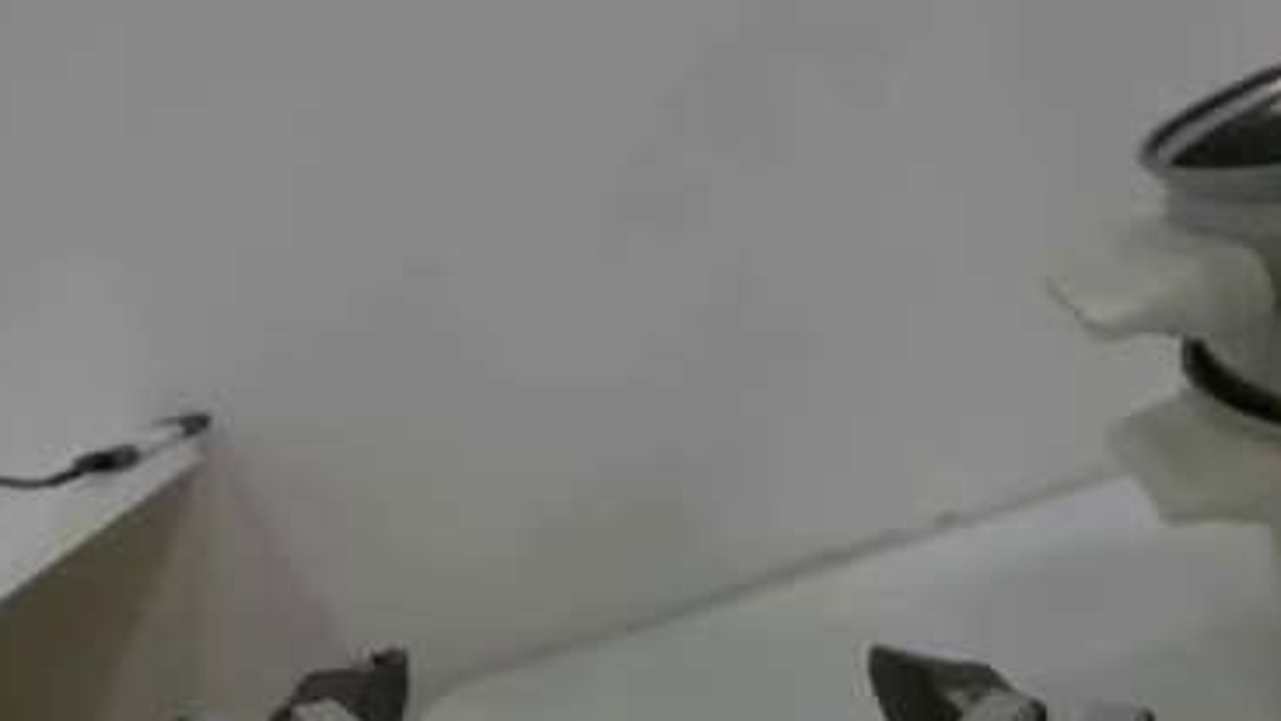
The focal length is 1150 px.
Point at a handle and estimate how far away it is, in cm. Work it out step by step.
Location: (1174, 281)
Opposite edges: (1051, 281), (1268, 281)
Size in pixels = 1268 - 1051 = 217 px
Physical size: about 6.6 cm
Distance = focal length * physical size / size in pixels = 1150 * 6.6 / 217 = 35.0 cm
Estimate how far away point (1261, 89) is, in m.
0.421
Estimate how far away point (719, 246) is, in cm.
66.9
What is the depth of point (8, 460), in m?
0.755
